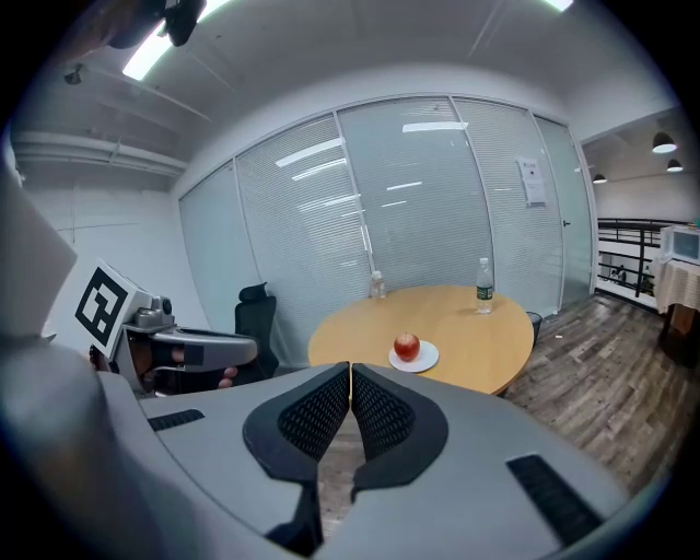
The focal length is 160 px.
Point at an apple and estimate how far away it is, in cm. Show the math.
Pixel: (408, 347)
Opposite edges: (397, 356), (417, 336)
Apparent span = √((417 − 397)² + (356 − 336)²) = 28 px
Actual span ≈ 7.7 cm
Depth = focal length × actual span / apparent span = 160 × 7.7 / 28 = 44.0 cm
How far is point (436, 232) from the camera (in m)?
1.172
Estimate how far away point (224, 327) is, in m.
1.626
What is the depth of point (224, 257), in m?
1.438
